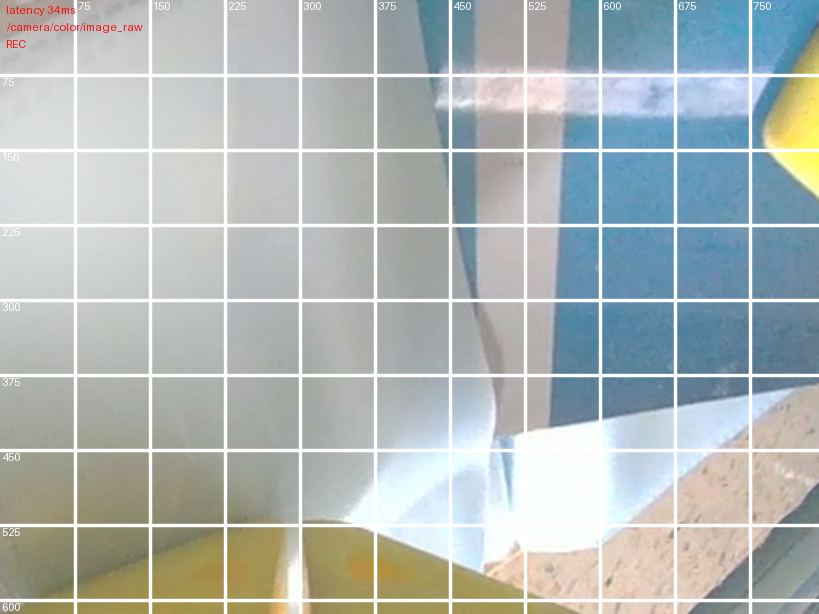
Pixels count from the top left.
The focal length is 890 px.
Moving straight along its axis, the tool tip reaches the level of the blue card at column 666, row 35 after 15 millimetres.
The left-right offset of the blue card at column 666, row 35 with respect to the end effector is 35 millimetres right.
